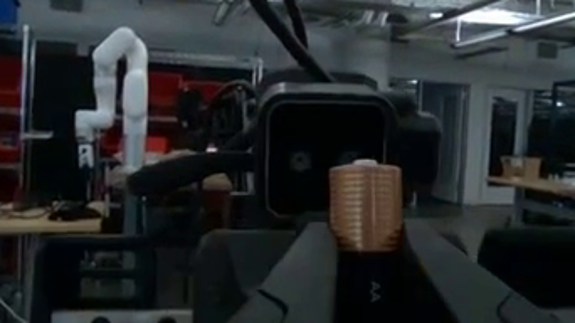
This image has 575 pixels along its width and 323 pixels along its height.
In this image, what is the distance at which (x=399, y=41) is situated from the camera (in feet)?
19.212

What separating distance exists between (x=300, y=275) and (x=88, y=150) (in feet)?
7.984

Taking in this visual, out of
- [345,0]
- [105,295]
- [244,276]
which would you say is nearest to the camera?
[244,276]

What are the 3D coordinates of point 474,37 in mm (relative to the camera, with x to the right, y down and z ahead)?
(2010, -1325, 5724)

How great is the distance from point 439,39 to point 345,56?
103.9cm

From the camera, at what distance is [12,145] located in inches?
123.42

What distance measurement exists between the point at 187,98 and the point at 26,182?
103.4cm

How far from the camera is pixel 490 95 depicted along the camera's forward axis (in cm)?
577.2

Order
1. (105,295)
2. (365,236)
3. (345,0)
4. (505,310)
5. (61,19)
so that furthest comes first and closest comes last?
(345,0) → (61,19) → (105,295) → (365,236) → (505,310)

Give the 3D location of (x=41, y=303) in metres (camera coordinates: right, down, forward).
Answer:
(-0.077, 0.044, 0.173)

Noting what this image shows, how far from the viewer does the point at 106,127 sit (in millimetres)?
2377

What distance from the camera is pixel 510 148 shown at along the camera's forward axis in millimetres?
5705

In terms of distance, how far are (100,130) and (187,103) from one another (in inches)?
42.37

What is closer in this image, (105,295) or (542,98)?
(105,295)

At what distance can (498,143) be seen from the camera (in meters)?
5.730

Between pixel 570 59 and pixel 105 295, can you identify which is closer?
pixel 105 295

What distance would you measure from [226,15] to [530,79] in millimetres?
3297

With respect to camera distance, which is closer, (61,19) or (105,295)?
(105,295)

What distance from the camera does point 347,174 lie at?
0.103 meters

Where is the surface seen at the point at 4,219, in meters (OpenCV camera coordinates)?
(-1.220, 0.250, 2.399)

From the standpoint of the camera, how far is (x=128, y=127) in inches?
90.83

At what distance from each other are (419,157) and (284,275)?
5.21 inches

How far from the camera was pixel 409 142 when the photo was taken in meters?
0.201
